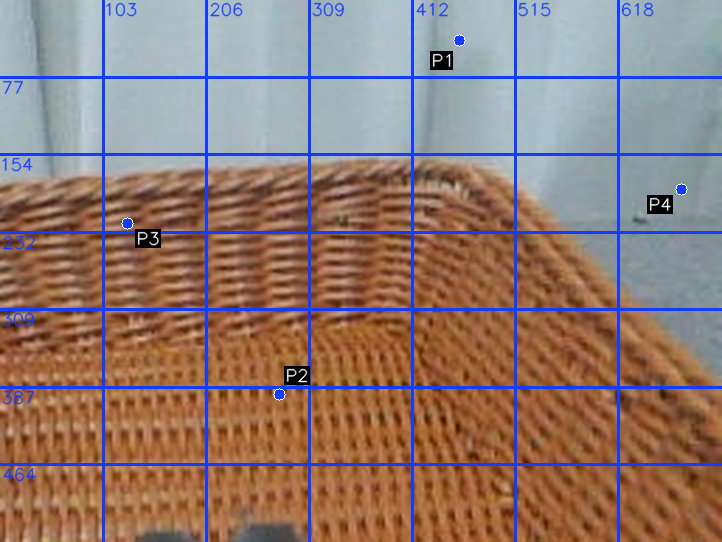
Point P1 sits 68.2 centimetres from the camera.
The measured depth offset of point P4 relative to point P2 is 23.5 centimetres.
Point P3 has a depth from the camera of 50.9 centimetres.
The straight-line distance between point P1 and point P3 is 23.7 centimetres.
